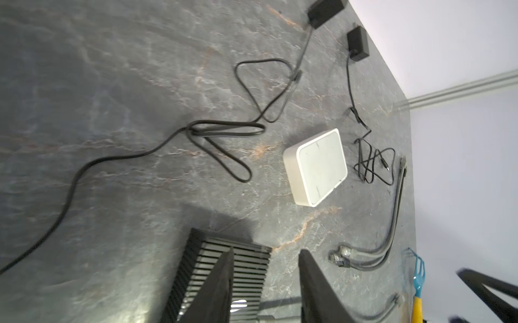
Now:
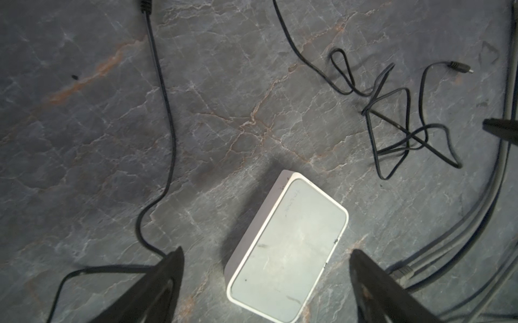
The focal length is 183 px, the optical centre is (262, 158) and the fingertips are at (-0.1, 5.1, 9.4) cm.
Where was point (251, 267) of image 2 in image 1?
[311, 150]
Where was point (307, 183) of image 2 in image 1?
[338, 138]
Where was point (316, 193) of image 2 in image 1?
[339, 146]
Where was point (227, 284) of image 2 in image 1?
[298, 147]
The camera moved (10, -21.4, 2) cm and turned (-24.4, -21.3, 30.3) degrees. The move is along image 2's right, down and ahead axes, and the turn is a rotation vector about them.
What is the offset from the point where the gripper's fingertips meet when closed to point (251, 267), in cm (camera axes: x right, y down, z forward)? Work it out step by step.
Same point in image 1: (311, 150)
Lens distortion: small
Corrected for the turn = (311, 150) rotated by (24.4, 21.3, -30.3) degrees = (369, 0)
Parallax in y = 0 - 267 = -267 px
Pixels from centre = 0 - 158 = -158 px
Depth = (focal length * move down - pixels from centre * move ahead) / parallax = (183 * (-21.4) - (-158) * 2) / (-267) = (-3916.2 - (-316)) / (-267) = -3600.2 / (-267) = 13.5 cm
Right of the camera ≈ -0.8 cm
Down from the camera ≈ 7.5 cm
From the fingertips = (right, down, depth) - fingertips = (-0.8, 7.5, 13.5) - (-0.1, 5.1, 9.4) = (-0.7, 2.4, 4.1) cm
Between the fingers? no
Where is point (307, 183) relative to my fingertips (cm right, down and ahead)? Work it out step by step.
Same point in image 1: (338, 138)
Lens distortion: small
Corrected for the turn = (338, 138) rotated by (24.4, 21.3, -30.3) degrees = (407, -53)
Parallax in y = -53 - 183 = -236 px
Pixels from centre = -53 - 158 = -211 px
Depth = (focal length * move down - pixels from centre * move ahead) / parallax = (183 * (-21.4) - (-211) * 2) / (-236) = (-3916.2 - (-422)) / (-236) = -3494.2 / (-236) = 14.8 cm
Right of the camera = (x - centre x) * depth / focal length = (307 - 262) * 14.8 / 183 = 3.6 cm
Down from the camera = (y - centre y) * depth / focal length = (183 - 158) * 14.8 / 183 = 2.0 cm
From the fingertips = (right, down, depth) - fingertips = (3.6, 2.0, 14.8) - (-0.1, 5.1, 9.4) = (3.7, -3.1, 5.4) cm
Between the fingers? no
